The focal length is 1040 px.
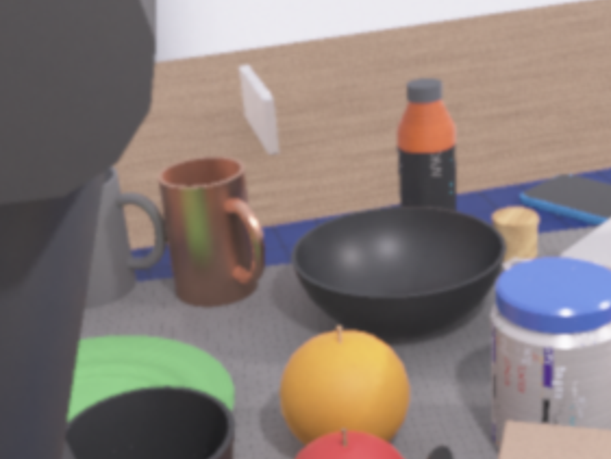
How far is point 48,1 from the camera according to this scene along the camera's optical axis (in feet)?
0.93

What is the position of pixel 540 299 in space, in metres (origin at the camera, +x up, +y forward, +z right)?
(-0.038, 0.568, 0.127)

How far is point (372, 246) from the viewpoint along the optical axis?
2.732 ft

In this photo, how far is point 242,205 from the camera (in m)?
0.78

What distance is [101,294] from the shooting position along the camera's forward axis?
0.84m

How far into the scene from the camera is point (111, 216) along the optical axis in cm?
82.9

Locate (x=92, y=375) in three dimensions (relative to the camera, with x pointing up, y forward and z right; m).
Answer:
(-0.103, 0.732, -0.151)

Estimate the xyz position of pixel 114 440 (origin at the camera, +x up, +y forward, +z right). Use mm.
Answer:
(-113, 553, -103)

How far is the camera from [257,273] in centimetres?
79.3

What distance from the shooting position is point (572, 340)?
0.56 m

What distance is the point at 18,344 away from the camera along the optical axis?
341 mm

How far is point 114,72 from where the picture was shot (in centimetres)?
29.5
